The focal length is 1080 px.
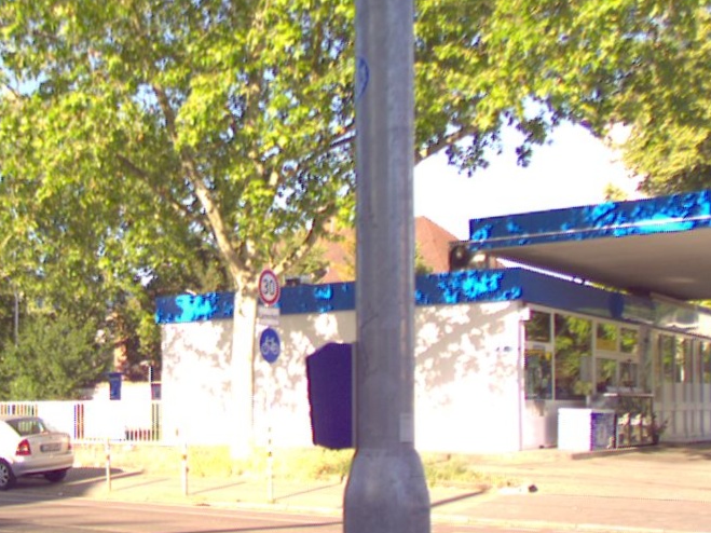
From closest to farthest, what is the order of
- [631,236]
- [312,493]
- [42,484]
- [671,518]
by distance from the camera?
[671,518] → [312,493] → [42,484] → [631,236]

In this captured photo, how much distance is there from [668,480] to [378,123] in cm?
1873

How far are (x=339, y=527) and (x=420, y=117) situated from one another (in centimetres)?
1249

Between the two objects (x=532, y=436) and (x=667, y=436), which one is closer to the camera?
(x=532, y=436)

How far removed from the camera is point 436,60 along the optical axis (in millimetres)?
2076

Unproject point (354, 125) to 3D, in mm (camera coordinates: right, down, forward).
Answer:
(-11, -239, 1983)

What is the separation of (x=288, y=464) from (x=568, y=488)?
4920mm

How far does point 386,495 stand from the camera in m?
18.1

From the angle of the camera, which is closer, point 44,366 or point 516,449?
point 516,449

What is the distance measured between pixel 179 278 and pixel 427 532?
48211 millimetres

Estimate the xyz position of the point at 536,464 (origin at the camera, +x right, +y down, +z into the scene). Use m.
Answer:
(3.53, 3.90, 22.82)

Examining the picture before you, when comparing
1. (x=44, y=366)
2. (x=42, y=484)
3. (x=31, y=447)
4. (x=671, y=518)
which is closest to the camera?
(x=671, y=518)

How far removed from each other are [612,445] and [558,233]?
531 centimetres

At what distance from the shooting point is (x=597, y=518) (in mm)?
15472

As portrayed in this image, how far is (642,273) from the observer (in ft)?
99.6

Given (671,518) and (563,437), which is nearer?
(671,518)

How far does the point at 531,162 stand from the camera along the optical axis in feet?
73.0

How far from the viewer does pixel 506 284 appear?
2424 cm

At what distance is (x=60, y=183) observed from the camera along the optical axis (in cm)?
1899

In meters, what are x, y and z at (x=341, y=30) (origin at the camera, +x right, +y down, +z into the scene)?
(-0.03, -0.39, 1.94)

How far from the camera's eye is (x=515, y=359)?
79.1 ft

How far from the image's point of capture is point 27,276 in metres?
56.1

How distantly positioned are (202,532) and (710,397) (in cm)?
3037
